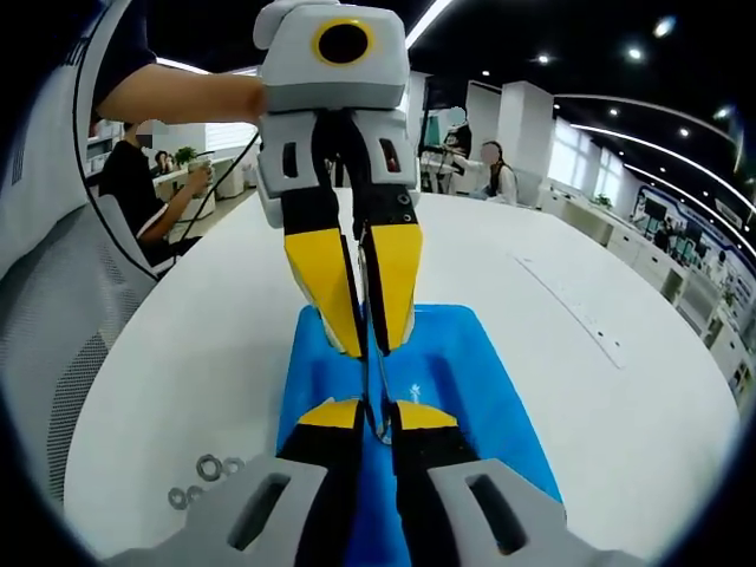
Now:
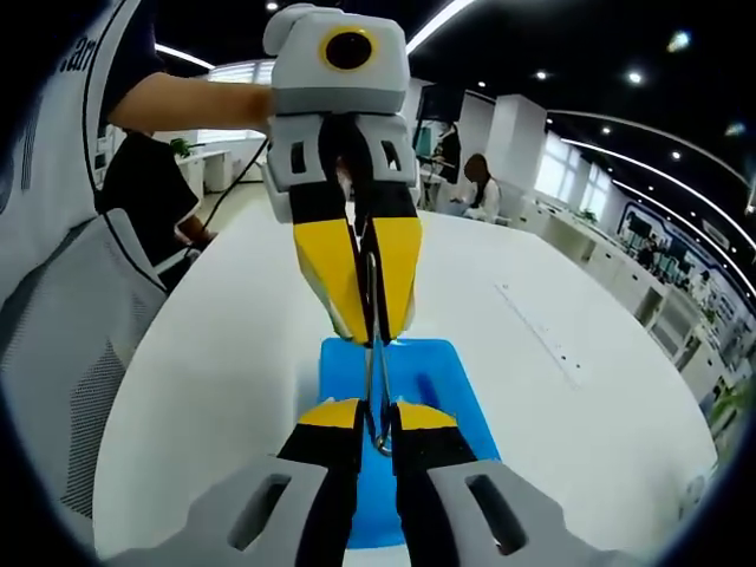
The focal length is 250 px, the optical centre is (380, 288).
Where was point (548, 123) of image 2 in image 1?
[556, 108]
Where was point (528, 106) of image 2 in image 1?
[535, 92]
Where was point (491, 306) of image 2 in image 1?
[516, 279]
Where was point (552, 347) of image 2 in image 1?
[586, 323]
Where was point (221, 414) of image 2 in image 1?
[193, 400]
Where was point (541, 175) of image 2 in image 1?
[553, 162]
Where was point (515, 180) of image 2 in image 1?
[528, 167]
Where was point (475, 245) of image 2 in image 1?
[492, 222]
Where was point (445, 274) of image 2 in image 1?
[462, 249]
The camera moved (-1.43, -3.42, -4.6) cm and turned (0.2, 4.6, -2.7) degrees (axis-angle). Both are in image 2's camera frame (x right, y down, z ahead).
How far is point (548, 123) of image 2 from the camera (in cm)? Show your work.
Match in image 1: (556, 108)
Lens distortion: too large to triangulate
Depth by eye ≈ 331.3 cm
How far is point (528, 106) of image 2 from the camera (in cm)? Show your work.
Match in image 1: (535, 92)
Lens distortion: too large to triangulate
Depth by eye ≈ 272.9 cm
